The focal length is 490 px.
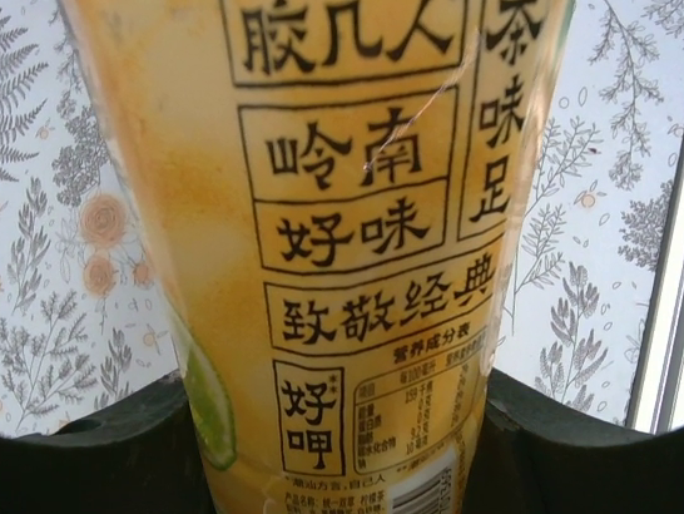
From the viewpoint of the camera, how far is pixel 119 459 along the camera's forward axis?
0.064m

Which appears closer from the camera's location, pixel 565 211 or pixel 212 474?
pixel 212 474

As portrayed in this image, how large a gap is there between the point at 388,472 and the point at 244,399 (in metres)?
0.025

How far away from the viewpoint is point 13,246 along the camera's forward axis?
39.1cm

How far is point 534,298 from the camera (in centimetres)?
30.3

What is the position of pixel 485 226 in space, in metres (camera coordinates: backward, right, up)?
(-0.062, 0.018, 0.004)

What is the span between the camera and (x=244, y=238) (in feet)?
0.188

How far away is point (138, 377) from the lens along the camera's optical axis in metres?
0.358

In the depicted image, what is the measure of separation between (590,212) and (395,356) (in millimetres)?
277

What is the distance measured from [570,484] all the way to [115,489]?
58 millimetres

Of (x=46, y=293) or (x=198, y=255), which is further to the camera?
(x=46, y=293)

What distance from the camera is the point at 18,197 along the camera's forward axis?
0.392 metres

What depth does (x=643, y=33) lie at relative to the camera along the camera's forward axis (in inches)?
11.77

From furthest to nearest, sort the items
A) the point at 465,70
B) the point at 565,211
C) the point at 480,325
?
the point at 565,211 → the point at 480,325 → the point at 465,70

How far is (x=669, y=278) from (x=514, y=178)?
0.935ft

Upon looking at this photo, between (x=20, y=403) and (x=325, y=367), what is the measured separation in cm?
41.7

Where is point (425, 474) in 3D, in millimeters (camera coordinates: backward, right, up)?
(-79, 14, -36)

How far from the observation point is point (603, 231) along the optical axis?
11.69 inches

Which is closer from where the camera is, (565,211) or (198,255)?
(198,255)

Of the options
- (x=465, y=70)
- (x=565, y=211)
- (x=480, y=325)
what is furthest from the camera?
(x=565, y=211)

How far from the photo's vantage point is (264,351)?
6.5cm

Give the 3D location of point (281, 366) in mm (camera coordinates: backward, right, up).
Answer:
(-65, -8, -15)

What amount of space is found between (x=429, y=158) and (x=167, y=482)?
0.063 meters
